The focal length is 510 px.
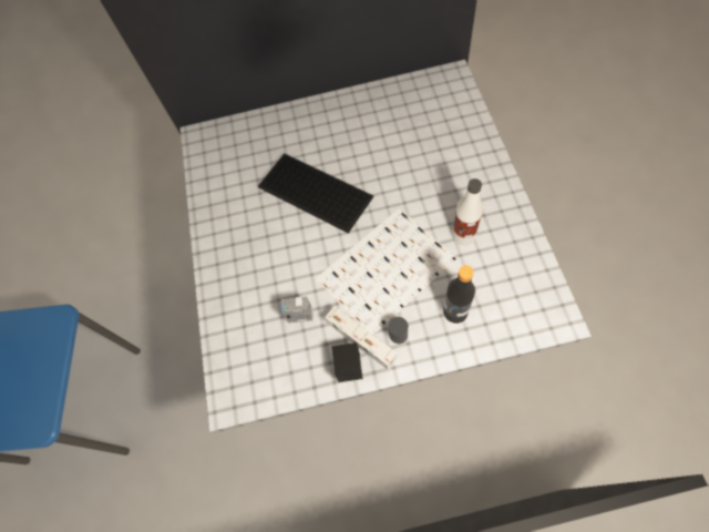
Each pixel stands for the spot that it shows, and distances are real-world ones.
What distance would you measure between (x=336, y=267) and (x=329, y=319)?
6.50 inches

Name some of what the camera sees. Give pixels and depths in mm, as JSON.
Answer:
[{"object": "bottle", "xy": [460, 296], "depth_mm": 1076}, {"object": "cylinder", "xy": [398, 329], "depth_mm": 1152}, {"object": "box", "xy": [361, 337], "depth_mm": 1167}]

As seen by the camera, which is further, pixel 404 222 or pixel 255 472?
pixel 255 472

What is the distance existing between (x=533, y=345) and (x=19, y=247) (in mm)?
2254

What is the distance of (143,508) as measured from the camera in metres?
1.785

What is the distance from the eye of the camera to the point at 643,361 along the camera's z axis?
1.849 m

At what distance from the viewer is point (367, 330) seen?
1.173 metres

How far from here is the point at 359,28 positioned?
138.4 cm

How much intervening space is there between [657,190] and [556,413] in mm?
1072

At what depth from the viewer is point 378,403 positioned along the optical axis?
186.7 cm

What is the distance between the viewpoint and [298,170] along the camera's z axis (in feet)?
4.675

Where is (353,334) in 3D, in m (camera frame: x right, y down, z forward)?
(-0.001, 0.157, 1.172)

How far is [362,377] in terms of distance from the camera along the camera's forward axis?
1.165m

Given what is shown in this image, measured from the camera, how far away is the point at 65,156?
251.1 cm

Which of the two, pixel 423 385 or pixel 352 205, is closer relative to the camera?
pixel 352 205

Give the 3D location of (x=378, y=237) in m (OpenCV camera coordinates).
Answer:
(0.062, -0.074, 1.330)

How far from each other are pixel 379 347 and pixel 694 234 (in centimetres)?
161.5

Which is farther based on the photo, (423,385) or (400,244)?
(423,385)
